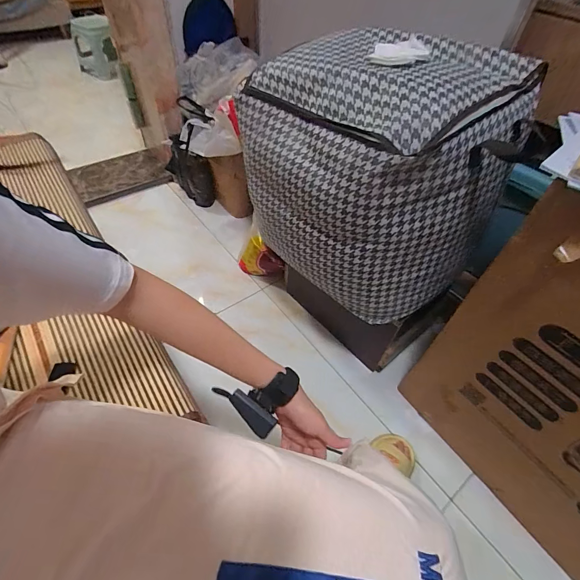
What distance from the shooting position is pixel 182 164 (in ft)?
4.545

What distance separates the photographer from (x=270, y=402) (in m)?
0.442

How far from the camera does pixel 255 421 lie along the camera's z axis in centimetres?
44.1

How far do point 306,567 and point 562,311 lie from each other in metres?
0.514

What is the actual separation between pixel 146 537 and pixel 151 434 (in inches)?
3.73

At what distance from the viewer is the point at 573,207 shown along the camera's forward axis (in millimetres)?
437

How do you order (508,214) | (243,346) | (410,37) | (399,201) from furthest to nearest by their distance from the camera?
(508,214) > (410,37) > (399,201) > (243,346)

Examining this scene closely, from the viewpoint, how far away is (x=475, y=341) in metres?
0.667

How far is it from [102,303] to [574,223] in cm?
58.7

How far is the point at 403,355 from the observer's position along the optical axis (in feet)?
3.379

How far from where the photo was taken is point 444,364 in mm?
774

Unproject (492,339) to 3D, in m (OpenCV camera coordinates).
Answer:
(0.386, 0.095, 0.635)

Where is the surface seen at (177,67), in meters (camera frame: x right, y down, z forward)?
(-0.422, -0.836, 1.254)

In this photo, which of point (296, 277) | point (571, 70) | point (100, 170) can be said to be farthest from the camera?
point (100, 170)

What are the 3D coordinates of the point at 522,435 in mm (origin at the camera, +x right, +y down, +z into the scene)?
(477, 299, 684)

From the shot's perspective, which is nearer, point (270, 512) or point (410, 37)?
point (270, 512)

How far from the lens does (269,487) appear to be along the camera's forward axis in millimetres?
314

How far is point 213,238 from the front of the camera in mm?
1387

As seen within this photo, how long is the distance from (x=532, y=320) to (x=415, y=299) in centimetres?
24.4

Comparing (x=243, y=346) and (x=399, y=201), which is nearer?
(x=243, y=346)

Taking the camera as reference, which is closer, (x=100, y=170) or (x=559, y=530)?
(x=559, y=530)

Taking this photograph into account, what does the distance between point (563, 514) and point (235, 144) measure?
1.314 meters

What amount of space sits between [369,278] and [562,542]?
69.4 centimetres
